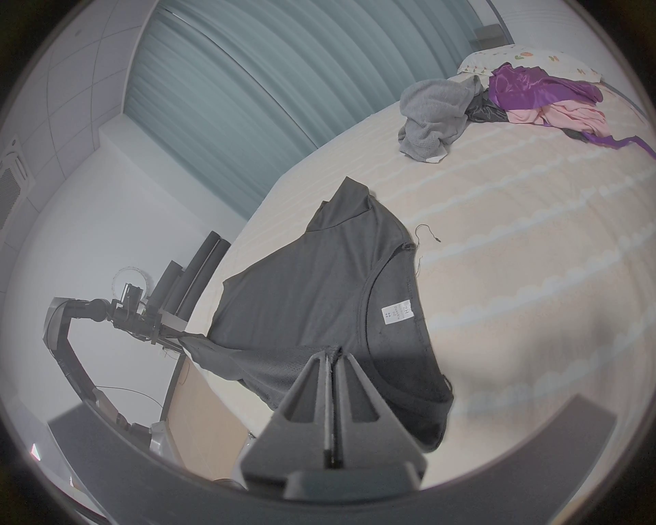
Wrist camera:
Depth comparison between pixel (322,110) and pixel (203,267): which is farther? Pixel (203,267).
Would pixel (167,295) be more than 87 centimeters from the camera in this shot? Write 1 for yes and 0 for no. 1
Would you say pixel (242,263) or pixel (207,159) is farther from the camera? Pixel (207,159).
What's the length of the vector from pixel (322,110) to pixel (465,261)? Roughly 160.2 centimeters.
